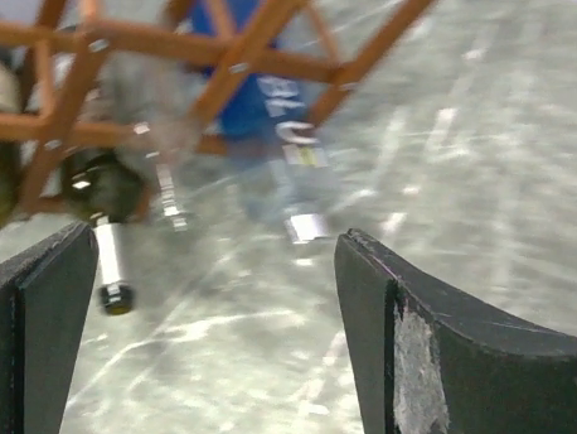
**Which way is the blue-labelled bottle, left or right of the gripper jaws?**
Right.

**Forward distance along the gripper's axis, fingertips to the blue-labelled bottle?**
213 millimetres.

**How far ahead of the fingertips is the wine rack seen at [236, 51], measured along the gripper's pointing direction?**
234 millimetres.

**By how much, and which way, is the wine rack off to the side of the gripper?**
4 millimetres to the right.

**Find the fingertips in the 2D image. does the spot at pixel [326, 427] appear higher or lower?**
Lower.

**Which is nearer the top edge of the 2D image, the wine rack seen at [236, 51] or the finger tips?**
The wine rack seen at [236, 51].

